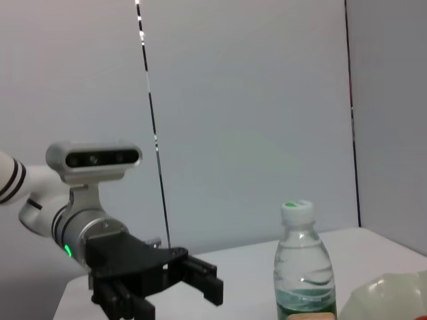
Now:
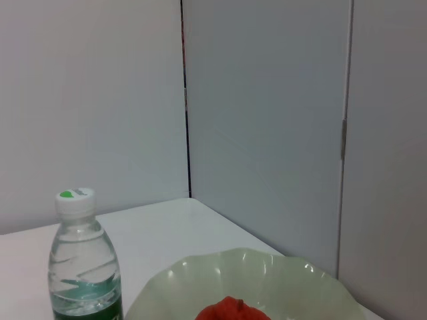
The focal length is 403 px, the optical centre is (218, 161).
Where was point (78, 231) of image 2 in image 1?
[300, 236]
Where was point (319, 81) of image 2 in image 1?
out of view
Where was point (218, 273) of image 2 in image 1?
[418, 294]
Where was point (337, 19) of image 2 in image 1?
out of view
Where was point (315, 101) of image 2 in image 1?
out of view
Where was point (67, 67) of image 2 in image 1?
[248, 108]
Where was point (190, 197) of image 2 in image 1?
[360, 226]
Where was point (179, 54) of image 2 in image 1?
[346, 88]
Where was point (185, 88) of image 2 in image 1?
[352, 119]
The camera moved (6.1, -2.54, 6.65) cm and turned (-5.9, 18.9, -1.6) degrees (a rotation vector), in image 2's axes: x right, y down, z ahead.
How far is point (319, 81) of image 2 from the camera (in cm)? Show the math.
In image 1: out of view, so can't triangulate
Depth ~ 49.2 cm
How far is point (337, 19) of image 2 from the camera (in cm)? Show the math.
In image 1: out of view, so can't triangulate
Depth ~ 45.4 cm
